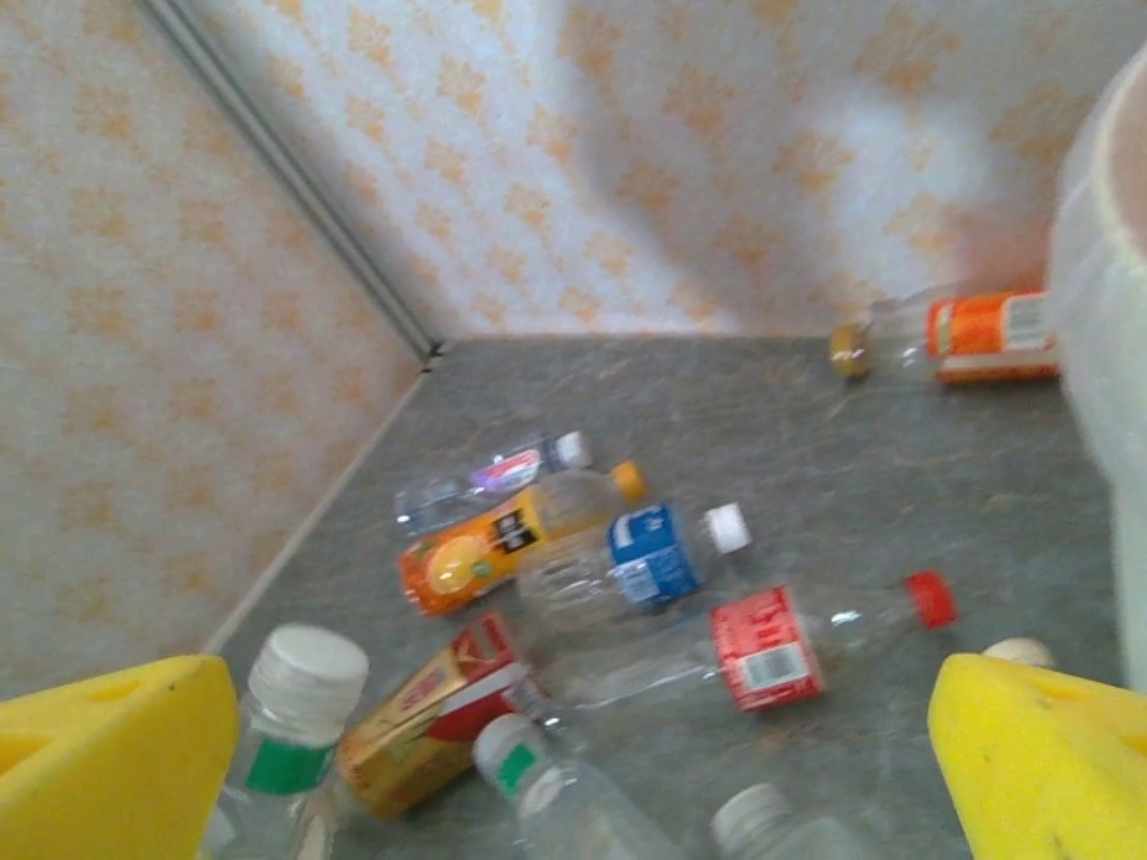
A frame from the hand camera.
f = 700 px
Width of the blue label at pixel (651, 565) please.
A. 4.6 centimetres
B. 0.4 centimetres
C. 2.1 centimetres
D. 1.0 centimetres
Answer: A
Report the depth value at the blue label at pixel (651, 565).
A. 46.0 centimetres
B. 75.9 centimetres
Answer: A
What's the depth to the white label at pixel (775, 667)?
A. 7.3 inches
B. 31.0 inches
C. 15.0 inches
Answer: C
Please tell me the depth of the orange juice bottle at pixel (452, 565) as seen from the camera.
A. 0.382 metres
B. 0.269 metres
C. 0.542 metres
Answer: C
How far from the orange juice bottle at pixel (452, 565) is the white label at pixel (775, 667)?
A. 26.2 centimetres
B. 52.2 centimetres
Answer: A
